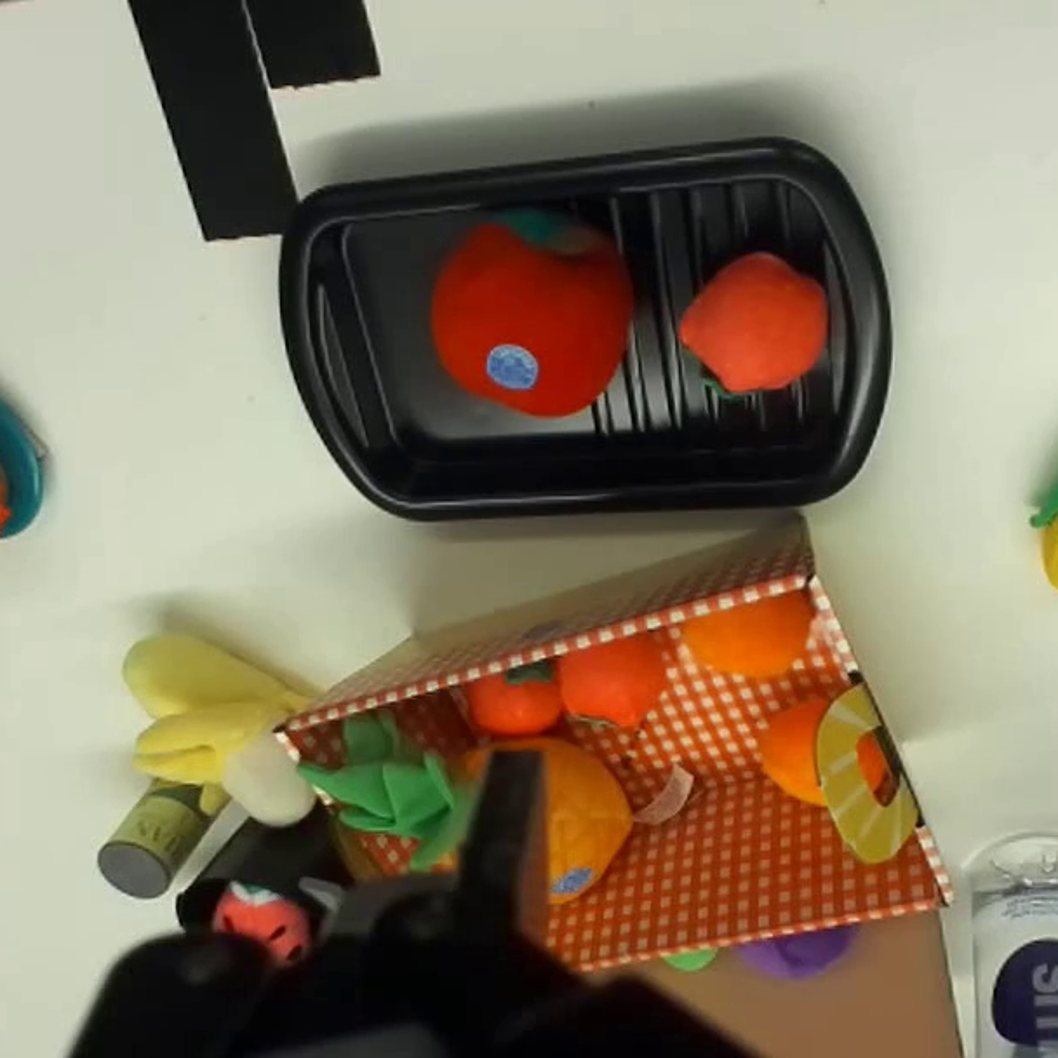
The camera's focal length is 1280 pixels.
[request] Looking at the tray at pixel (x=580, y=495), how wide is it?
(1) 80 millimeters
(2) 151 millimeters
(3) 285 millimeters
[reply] 2
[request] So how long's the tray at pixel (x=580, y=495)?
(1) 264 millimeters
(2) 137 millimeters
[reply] 1
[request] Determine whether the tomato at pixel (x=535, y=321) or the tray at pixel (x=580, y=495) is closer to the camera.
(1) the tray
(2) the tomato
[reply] 2
